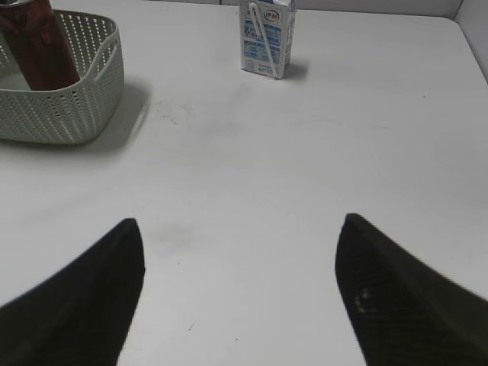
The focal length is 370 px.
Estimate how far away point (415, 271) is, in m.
0.086
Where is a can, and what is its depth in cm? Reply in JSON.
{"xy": [42, 46], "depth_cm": 37.3}
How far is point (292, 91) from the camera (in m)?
0.494
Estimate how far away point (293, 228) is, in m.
0.363
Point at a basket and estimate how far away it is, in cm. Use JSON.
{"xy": [69, 107], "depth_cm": 36.8}
